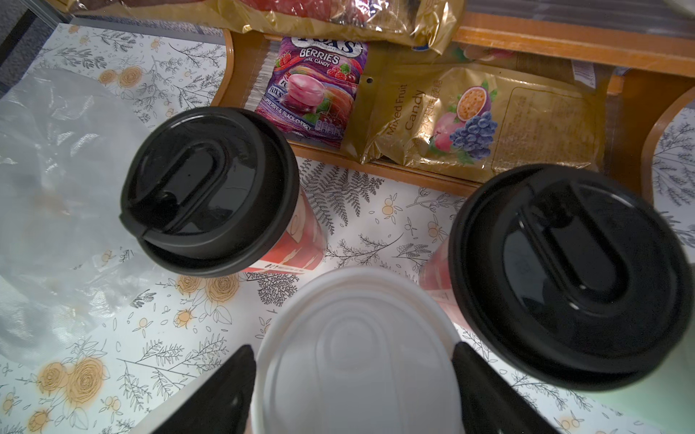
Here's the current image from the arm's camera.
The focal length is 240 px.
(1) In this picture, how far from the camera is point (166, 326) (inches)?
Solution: 10.9 inches
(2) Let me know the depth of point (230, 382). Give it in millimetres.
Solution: 78 millimetres
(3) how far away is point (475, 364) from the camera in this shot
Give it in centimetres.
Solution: 8.2 centimetres
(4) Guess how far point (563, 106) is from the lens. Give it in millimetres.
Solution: 238 millimetres
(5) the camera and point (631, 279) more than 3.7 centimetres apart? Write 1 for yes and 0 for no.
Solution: 1
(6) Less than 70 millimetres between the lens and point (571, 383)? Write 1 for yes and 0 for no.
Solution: 0
